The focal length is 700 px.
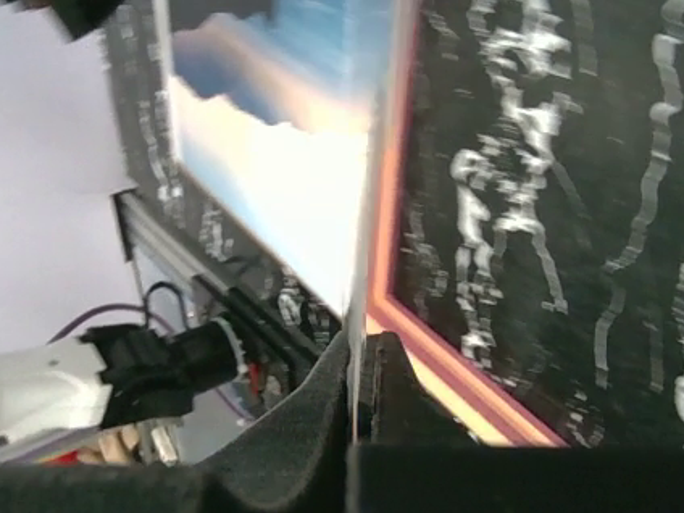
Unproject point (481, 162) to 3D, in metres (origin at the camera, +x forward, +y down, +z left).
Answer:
(0.335, -0.046, -0.068)

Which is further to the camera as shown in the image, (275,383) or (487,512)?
(275,383)

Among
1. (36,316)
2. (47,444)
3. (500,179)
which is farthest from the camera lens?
(36,316)

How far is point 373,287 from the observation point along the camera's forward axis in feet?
1.470

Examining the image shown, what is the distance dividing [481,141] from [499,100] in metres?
0.024

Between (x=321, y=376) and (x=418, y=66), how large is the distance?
0.269m

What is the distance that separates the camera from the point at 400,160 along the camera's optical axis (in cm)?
38.8

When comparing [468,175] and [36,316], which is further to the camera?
[36,316]

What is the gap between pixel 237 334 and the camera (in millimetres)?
680

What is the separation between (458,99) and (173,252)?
0.531 m

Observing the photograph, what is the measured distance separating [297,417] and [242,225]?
0.514 metres

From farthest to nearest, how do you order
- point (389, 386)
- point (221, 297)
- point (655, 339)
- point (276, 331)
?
point (221, 297), point (276, 331), point (655, 339), point (389, 386)

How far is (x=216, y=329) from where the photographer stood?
0.677 m

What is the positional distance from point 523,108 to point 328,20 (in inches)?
5.83

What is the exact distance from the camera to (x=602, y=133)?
27.2 cm

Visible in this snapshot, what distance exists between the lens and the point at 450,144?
0.349 metres

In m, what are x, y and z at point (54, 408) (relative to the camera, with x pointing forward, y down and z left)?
(0.562, 0.119, 0.223)

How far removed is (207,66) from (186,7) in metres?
0.049

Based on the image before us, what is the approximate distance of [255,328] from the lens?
0.655m

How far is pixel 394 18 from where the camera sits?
352mm

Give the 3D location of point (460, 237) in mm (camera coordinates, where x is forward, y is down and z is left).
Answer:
(367, -10, -63)

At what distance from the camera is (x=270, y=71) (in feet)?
1.561

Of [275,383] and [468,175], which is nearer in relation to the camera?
[468,175]
